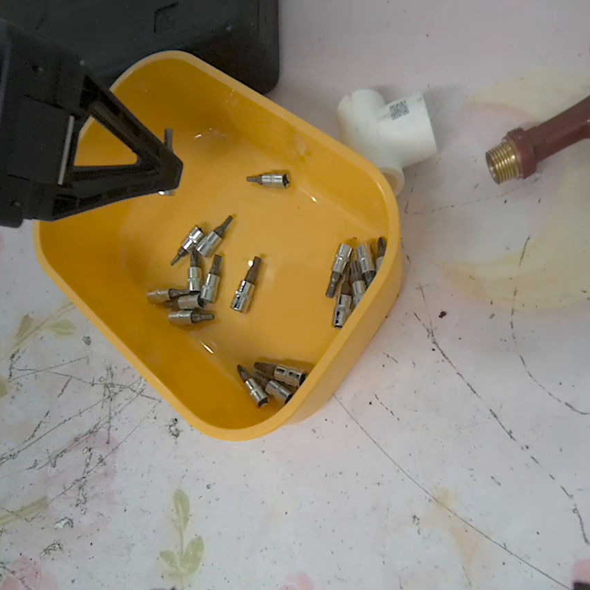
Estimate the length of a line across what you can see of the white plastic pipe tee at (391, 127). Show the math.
Real size ≈ 6.0 cm
Edge pixels: (355, 91), (424, 160)
Size in pixels = √((424 - 355)² + (160 - 91)²) = 98 px
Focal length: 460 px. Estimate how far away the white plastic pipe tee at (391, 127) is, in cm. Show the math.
Depth = focal length · real size / size in pixels = 460 · 6.0 / 98 = 28.2 cm
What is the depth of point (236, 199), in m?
0.346
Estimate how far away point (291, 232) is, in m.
0.327
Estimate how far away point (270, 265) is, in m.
0.327
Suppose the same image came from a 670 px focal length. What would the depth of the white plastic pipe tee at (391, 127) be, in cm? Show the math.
Depth = focal length · real size / size in pixels = 670 · 6.0 / 98 = 41.0 cm
